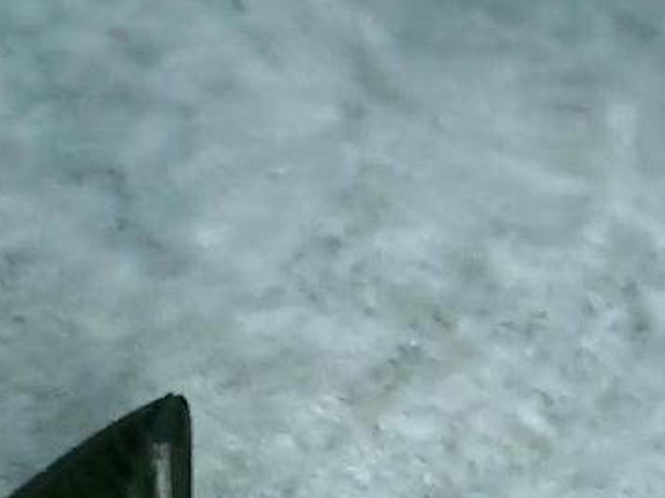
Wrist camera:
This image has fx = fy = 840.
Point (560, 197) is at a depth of 12.6cm.
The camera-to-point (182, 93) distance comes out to 11.9cm.
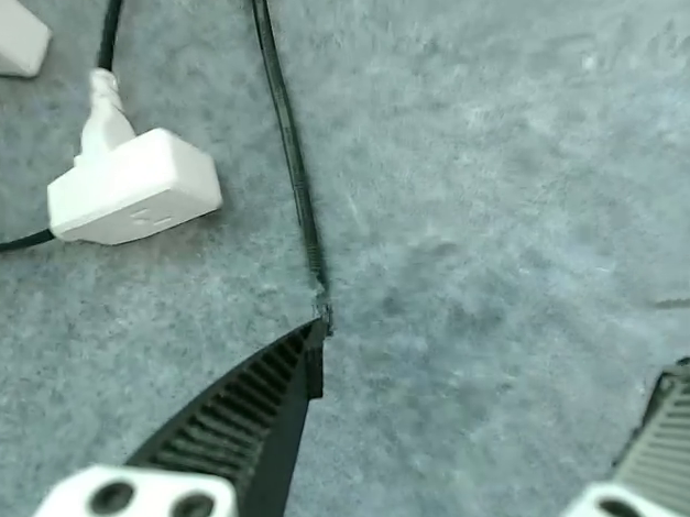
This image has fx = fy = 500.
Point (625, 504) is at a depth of 7.1cm.
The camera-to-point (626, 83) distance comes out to 16.6cm.
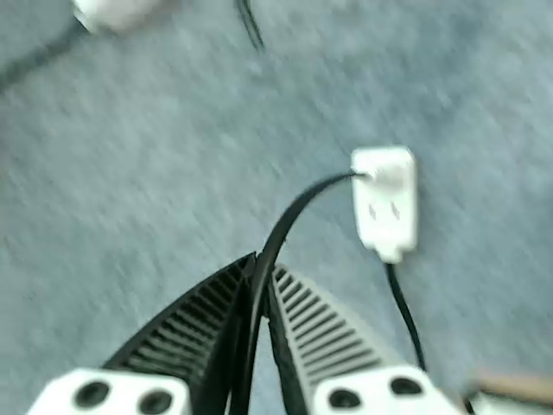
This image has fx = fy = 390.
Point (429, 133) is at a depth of 20.6cm.
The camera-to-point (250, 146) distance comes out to 22.1cm.
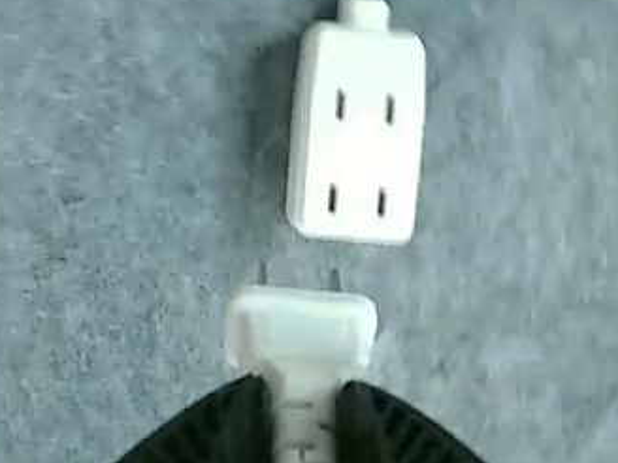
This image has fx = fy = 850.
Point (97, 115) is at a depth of 22.4cm.
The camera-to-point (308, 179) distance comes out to 21.1cm.
